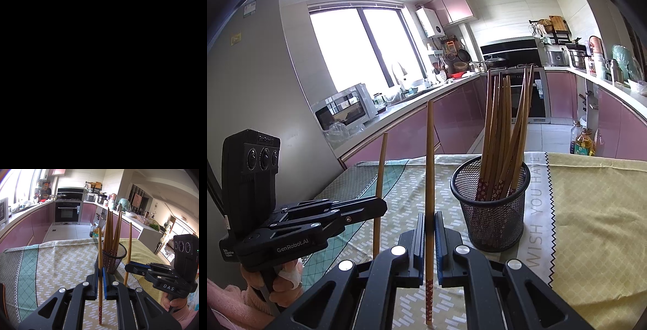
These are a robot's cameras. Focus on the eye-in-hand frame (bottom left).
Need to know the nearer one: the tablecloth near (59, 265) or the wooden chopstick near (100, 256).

wooden chopstick

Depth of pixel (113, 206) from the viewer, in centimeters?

131.6

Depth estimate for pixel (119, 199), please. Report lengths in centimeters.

152.5

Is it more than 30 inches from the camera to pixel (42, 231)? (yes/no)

Yes.

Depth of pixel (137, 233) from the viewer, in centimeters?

74.3

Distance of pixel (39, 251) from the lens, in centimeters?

24.6

